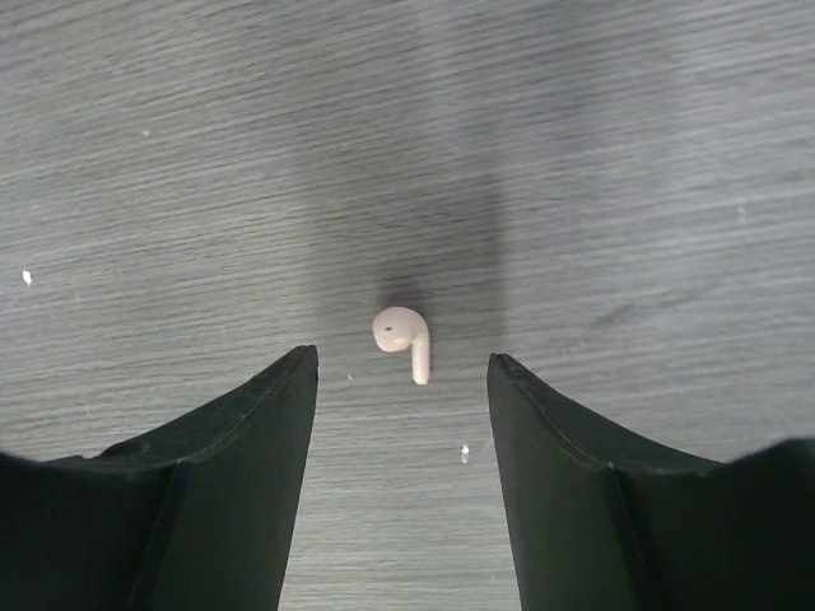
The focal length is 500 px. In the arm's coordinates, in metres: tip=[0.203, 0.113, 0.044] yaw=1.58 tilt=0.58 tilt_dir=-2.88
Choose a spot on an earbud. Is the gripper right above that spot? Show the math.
Earbud: pixel (400, 327)
Where the gripper would land: (412, 336)
Offset right in the picture ≈ -0.004 m
Offset up in the picture ≈ 0.004 m
Picture right, in the arm's axes = (cos(yaw), sin(yaw)) = (cos(1.58), sin(1.58)) = (-0.009, 1.000)
Picture up, in the arm's axes = (-sin(yaw), cos(yaw)) = (-1.000, -0.009)
Move = offset right × picture right + offset up × picture up = -0.004 × (-0.009, 1.000) + 0.004 × (-1.000, -0.009) = (-0.004, -0.004) m
Goal = tip + move = (0.203, 0.113) + (-0.004, -0.004) = (0.199, 0.109) m
Distance to move = √((-0.004)² + (-0.004)²) = 0.006 m
Lined up (within 0.02 m)? 0.006 < 0.02, so yes
